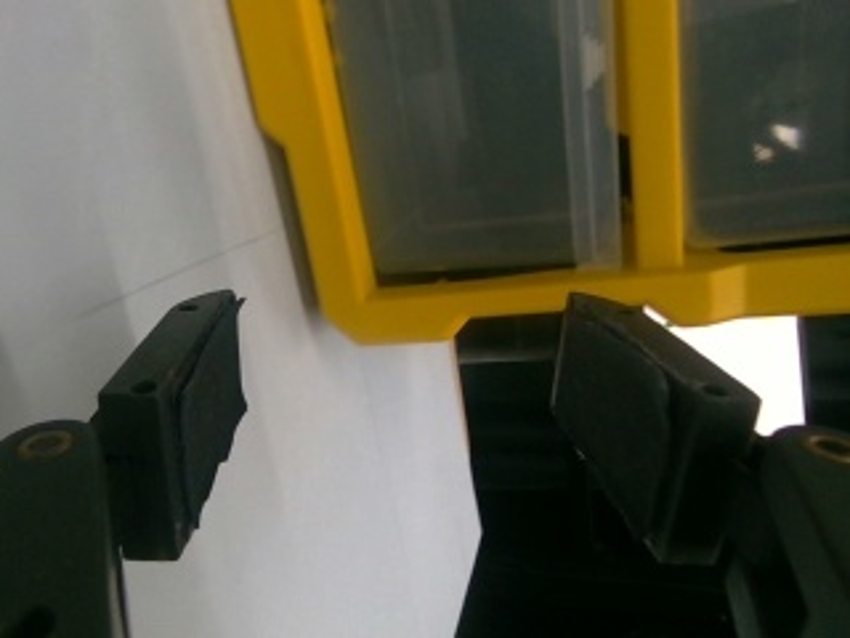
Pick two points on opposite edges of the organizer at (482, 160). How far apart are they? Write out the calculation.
Physical size ≈ 7.7 cm
Edges: (351, 142), (611, 127)
Apparent size = √((611 - 351)² + (142 - 127)²) = 260 px
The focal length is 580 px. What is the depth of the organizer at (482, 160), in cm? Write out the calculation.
Distance = focal length × physical size / apparent size = 580 × 7.7 / 260 = 17.2 cm
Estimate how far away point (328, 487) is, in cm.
21.8
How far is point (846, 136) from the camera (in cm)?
14.2
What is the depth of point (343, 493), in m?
0.23
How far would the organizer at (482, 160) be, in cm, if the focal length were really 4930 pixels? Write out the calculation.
Distance = focal length × physical size / apparent size = 4930 × 7.7 / 260 = 146.0 cm
